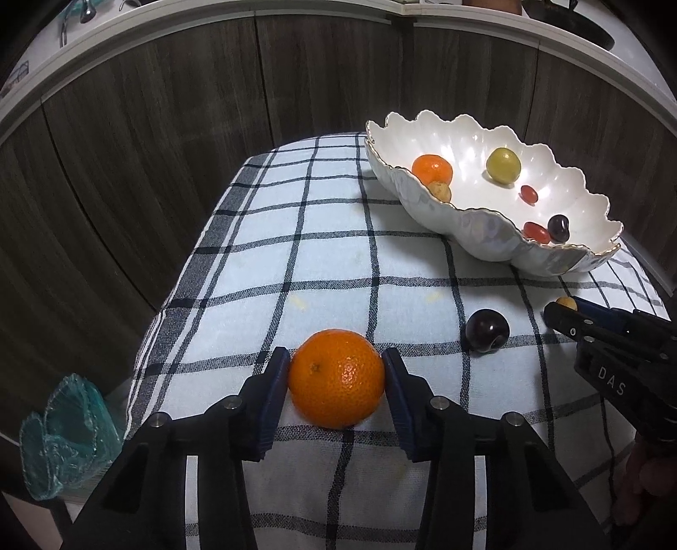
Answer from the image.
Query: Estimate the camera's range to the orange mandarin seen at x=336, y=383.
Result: About 9.8cm
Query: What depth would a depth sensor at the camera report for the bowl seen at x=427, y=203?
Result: About 15.1cm
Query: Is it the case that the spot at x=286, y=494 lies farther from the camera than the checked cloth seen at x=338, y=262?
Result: Nope
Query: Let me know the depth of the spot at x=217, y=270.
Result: About 19.0cm
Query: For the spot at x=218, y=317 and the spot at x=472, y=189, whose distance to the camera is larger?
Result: The spot at x=472, y=189
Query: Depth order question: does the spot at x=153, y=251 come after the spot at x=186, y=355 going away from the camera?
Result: Yep
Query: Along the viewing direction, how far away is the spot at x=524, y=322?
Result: About 14.9cm
